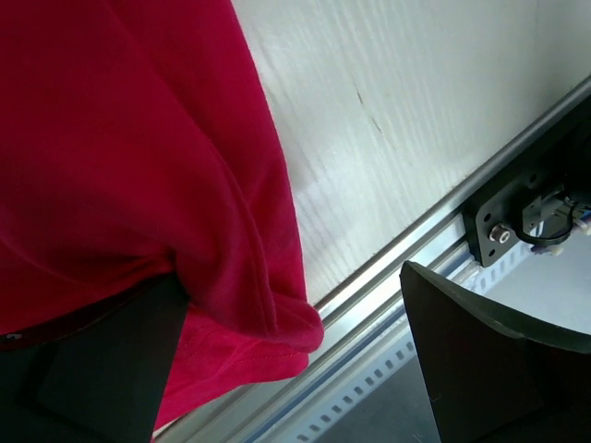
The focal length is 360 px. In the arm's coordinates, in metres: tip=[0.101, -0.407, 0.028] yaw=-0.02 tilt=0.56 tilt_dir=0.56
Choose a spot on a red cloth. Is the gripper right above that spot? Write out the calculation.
Red cloth: at (142, 165)
Spot straight below the gripper: (284, 264)
Error right in the image ~ -0.045 m
Error up in the image ~ 0.053 m
Image right, in the arm's axes = (cos(yaw), sin(yaw)) = (cos(-0.02), sin(-0.02)) = (1.000, -0.020)
Image up, in the arm's axes = (-sin(yaw), cos(yaw)) = (0.020, 1.000)
Move = error right * image right + error up * image up = -0.045 * (1.000, -0.020) + 0.053 * (0.020, 1.000) = (-0.044, 0.054) m
New position = tip + move = (0.101, -0.407) + (-0.044, 0.054) = (0.057, -0.353) m
Length of the move = sqrt((-0.044)**2 + 0.054**2) = 0.070 m
Lined up (within 0.02 m)? 0.070 >= 0.02, so no
